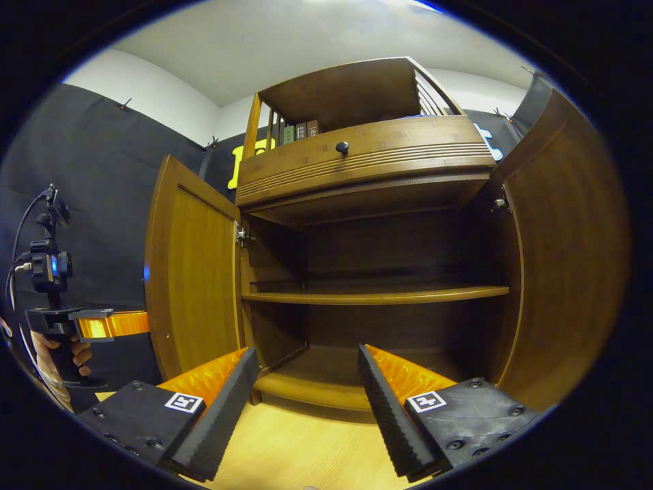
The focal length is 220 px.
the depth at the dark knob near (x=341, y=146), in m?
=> 0.384 metres
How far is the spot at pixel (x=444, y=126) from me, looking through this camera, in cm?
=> 32.9 centimetres
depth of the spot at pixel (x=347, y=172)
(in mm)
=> 392 millimetres
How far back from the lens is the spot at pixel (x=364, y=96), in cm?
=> 66.2 centimetres
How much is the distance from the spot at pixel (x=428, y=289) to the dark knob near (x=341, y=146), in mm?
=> 358 millimetres
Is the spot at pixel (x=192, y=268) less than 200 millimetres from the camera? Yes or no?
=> no
